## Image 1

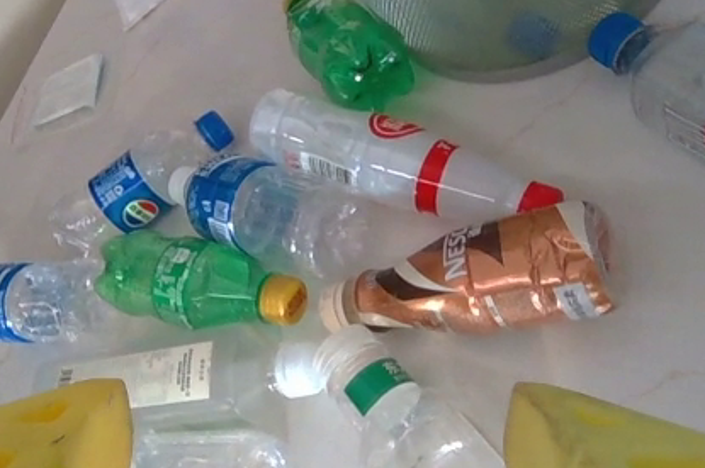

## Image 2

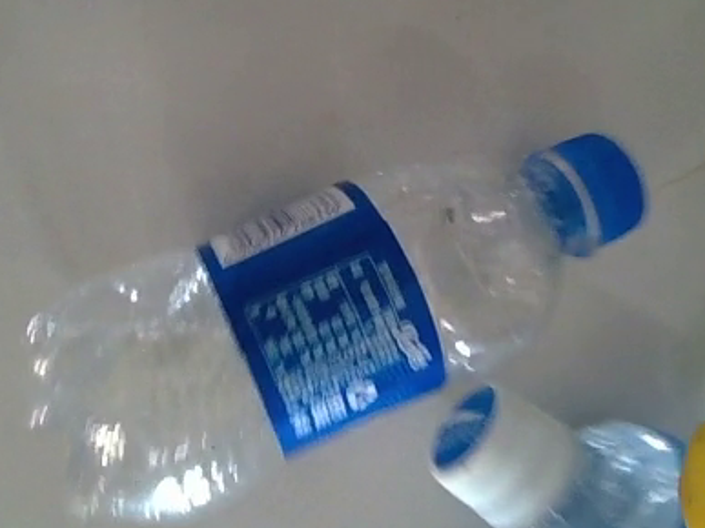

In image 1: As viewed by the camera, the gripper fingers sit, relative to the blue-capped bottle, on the right.
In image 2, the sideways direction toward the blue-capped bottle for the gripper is left.
